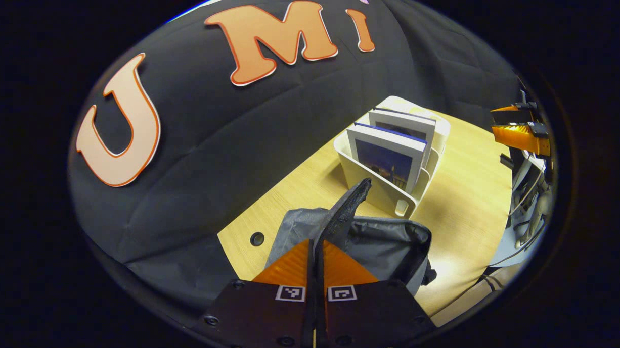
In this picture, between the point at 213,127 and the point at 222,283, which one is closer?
the point at 213,127

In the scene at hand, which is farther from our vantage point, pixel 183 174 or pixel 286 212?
pixel 286 212

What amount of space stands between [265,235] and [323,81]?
60.2 cm

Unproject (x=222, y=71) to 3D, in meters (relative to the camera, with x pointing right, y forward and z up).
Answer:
(-0.188, 0.242, 0.250)

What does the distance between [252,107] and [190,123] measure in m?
0.157

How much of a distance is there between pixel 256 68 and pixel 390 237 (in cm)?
55.1

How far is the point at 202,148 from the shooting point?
31.8cm

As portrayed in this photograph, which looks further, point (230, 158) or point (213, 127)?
point (230, 158)

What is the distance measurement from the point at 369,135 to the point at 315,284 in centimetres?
28.8

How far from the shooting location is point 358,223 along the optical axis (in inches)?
14.17

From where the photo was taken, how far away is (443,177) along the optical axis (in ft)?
1.300

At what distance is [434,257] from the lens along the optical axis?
0.855 ft

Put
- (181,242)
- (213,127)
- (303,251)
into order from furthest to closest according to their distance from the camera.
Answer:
(181,242), (213,127), (303,251)

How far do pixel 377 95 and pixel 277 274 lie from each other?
0.927 metres

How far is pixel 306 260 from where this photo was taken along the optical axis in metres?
0.100

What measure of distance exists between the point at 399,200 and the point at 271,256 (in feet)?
1.184

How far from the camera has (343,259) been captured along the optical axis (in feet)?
0.330

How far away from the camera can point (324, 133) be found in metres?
0.619

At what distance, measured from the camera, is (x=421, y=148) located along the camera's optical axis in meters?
0.219

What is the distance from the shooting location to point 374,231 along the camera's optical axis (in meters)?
0.338

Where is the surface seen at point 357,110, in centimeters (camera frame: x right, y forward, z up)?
(22.2, 67.8, 33.8)

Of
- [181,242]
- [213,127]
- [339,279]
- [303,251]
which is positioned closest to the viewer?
[339,279]

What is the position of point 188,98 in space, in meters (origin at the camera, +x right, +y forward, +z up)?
(-0.251, 0.228, 0.179)
